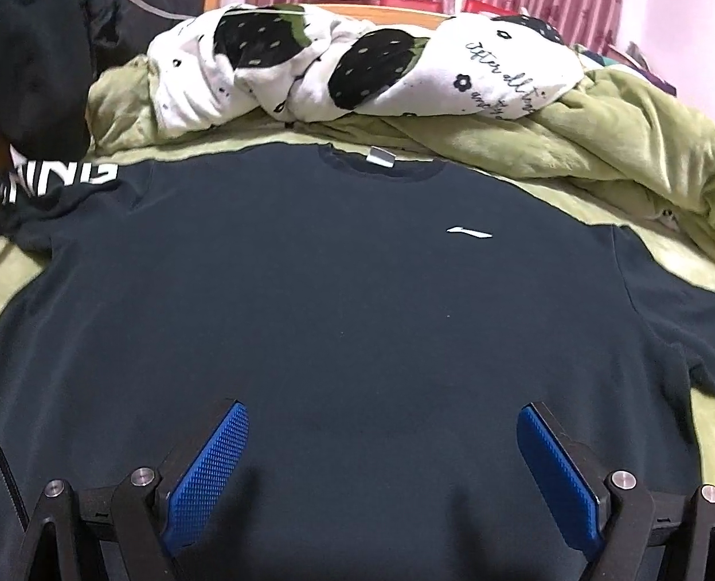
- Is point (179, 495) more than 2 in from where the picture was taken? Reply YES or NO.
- YES
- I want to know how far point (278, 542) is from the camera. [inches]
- 5.0 in
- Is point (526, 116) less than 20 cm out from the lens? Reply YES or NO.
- NO
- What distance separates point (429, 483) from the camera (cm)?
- 15.4 cm
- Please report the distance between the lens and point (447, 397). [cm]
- 19.6 cm
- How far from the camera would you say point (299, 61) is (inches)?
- 18.3 in
